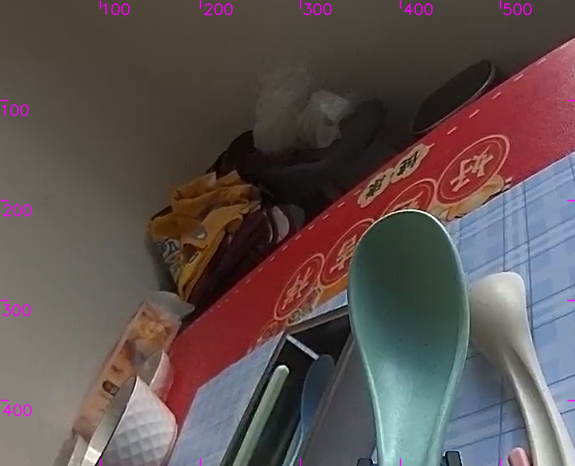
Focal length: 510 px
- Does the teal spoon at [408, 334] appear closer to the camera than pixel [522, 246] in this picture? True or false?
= true
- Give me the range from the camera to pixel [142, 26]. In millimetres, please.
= 1336
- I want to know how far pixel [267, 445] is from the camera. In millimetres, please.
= 299
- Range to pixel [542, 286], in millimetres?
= 221
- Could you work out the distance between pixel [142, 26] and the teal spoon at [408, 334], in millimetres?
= 1430
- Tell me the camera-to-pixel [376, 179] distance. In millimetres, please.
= 556
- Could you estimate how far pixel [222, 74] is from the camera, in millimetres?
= 1352
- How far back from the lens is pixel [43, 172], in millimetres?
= 1097
